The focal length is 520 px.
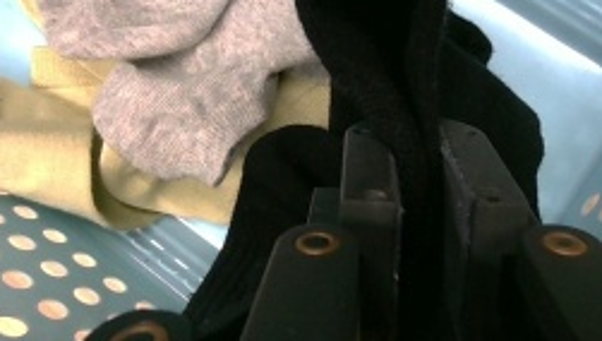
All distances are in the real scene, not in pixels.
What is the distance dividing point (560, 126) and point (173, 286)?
16.1cm

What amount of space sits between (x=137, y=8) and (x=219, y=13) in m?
0.03

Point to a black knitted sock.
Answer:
(392, 46)

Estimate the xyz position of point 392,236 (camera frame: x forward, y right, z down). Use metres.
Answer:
(0.077, 0.014, 0.010)

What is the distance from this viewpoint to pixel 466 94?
136 mm

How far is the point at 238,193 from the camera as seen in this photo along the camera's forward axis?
0.19 metres

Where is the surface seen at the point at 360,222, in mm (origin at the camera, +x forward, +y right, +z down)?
(77, 9, 7)

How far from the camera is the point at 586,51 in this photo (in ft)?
0.60

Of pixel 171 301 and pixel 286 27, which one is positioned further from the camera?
pixel 171 301

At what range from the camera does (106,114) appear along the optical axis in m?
0.18

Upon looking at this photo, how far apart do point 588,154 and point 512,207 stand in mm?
134

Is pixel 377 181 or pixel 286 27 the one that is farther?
pixel 286 27

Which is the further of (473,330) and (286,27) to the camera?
(286,27)

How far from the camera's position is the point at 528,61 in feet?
0.61

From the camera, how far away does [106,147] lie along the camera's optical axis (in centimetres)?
18.6

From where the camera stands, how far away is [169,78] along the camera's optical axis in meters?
0.18

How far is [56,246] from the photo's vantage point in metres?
0.20

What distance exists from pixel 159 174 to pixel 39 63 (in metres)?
0.08
